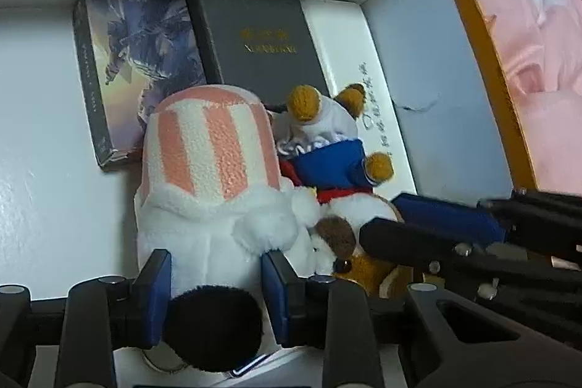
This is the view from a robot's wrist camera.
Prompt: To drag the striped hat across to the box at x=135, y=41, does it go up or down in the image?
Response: Up

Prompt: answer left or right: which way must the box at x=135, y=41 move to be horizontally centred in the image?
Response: Right

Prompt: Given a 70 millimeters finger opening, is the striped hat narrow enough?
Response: Yes

